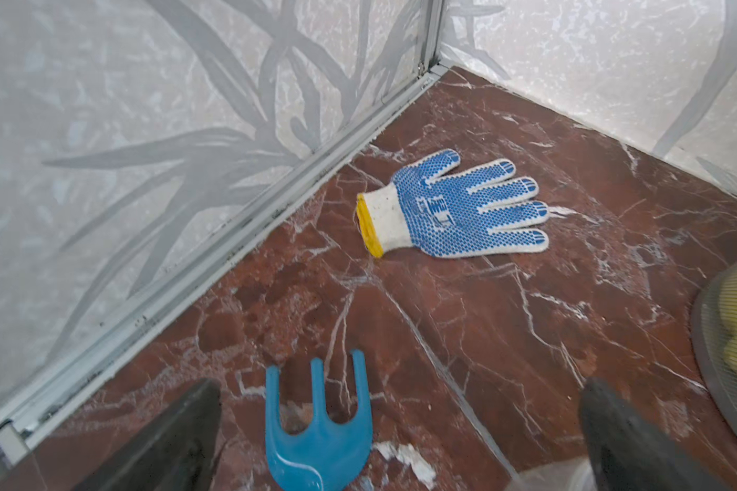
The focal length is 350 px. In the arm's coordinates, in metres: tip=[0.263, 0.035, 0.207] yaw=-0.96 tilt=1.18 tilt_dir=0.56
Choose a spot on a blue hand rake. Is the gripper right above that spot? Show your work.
Blue hand rake: at (317, 460)
Going straight down, the gripper lands at: (367, 476)
Error right in the image ~ -0.035 m
Error up in the image ~ 0.006 m
Image right, in the arm's axes = (cos(yaw), sin(yaw)) = (cos(-0.96), sin(-0.96)) = (0.574, -0.819)
Image up, in the arm's axes = (-sin(yaw), cos(yaw)) = (0.819, 0.574)
Move = error right * image right + error up * image up = -0.035 * (0.574, -0.819) + 0.006 * (0.819, 0.574) = (-0.015, 0.032) m
New position = tip + move = (0.263, 0.035) + (-0.015, 0.032) = (0.248, 0.067) m
Distance to move = sqrt((-0.015)**2 + 0.032**2) = 0.035 m
Lined up (within 0.02 m)? 0.035 >= 0.02, so no
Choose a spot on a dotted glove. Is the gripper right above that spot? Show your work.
Dotted glove: at (460, 216)
Going straight down, the gripper lands at: (367, 476)
Error right in the image ~ 0.087 m
Error up in the image ~ 0.217 m
Image right, in the arm's axes = (cos(yaw), sin(yaw)) = (cos(-0.96), sin(-0.96)) = (0.574, -0.819)
Image up, in the arm's axes = (-sin(yaw), cos(yaw)) = (0.819, 0.574)
Move = error right * image right + error up * image up = 0.087 * (0.574, -0.819) + 0.217 * (0.819, 0.574) = (0.228, 0.053) m
New position = tip + move = (0.263, 0.035) + (0.228, 0.053) = (0.491, 0.088) m
Distance to move = sqrt(0.228**2 + 0.053**2) = 0.234 m
Lined up (within 0.02 m)? 0.234 >= 0.02, so no
